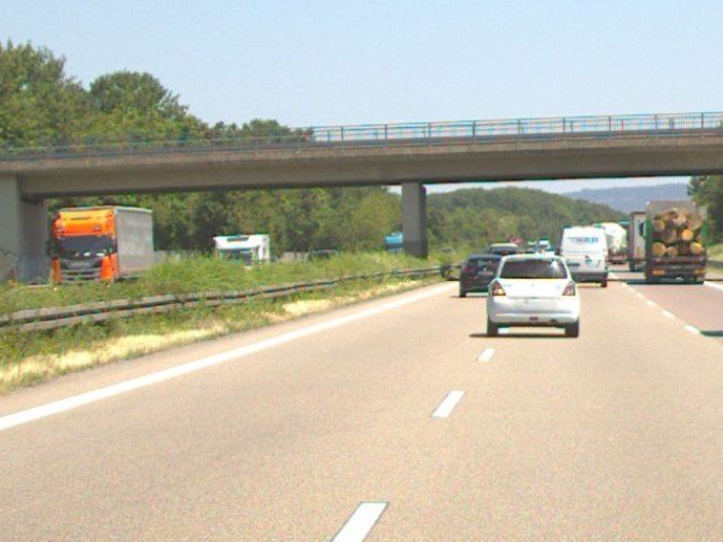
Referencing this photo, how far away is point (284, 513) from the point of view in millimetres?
21016

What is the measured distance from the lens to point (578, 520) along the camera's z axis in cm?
2088

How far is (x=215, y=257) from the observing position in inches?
2912

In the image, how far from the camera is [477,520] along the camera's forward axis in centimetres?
2083

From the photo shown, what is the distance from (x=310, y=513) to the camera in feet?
69.0

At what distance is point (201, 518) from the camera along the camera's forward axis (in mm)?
20956

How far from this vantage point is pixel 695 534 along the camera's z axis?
19758 mm
